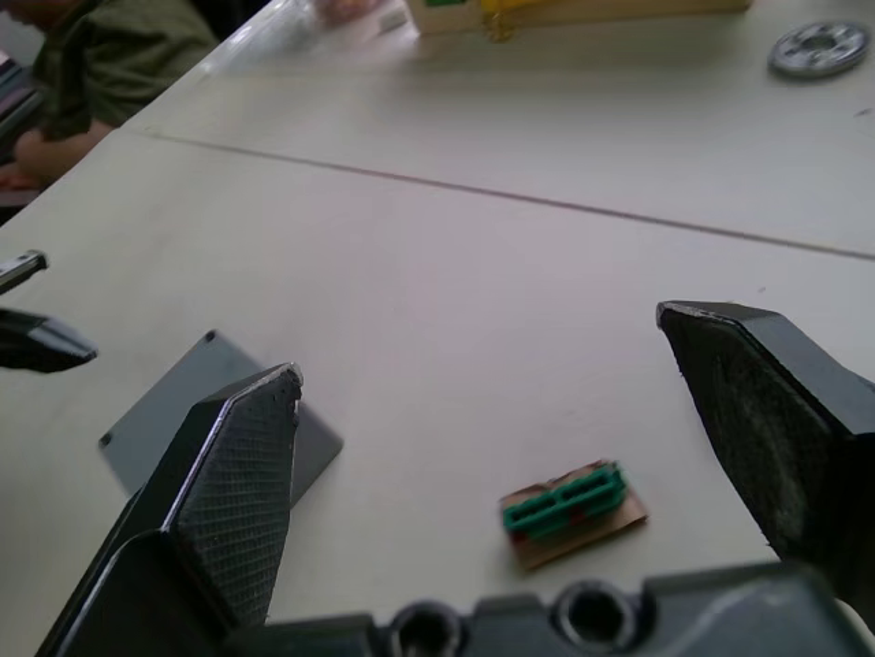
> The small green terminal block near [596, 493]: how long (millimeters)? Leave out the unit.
44
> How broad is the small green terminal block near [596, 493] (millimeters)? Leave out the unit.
14
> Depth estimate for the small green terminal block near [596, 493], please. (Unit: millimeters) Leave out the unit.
184
